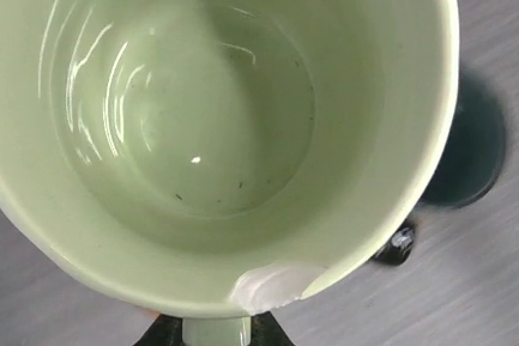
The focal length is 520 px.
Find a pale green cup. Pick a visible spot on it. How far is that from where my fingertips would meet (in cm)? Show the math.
Where the fingertips would meet: at (214, 311), depth ~ 14.9 cm
Pale green cup: at (206, 98), depth ~ 15.1 cm
Forward = object depth - fingertip depth = 15.1 - 14.9 = 0.2 cm
Right of the fingertips ~ -0.2 cm
Down from the fingertips ~ -6.2 cm
Distance = sqrt(forward**2 + right**2 + down**2) = sqrt(0.2**2 + (-0.2)**2 + (-6.2)**2) = 6.2 cm
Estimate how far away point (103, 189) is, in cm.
13.7
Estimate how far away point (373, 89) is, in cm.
11.2
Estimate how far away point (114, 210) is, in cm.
13.4
